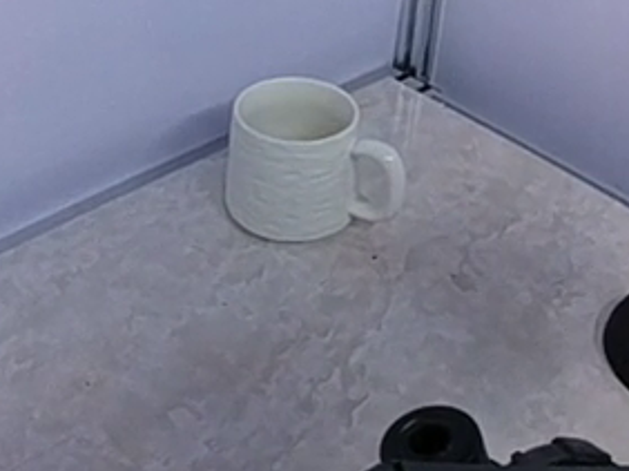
Prompt: Hey, how wide's the white mug at (293, 193)? (Unit: centimetres) Tell me briefly.
Response: Somewhere near 12.1 cm.

Prompt: The white mug at (293, 193) — depth? (Unit: centimetres) Tell me briefly.
Response: That's 54.3 cm.

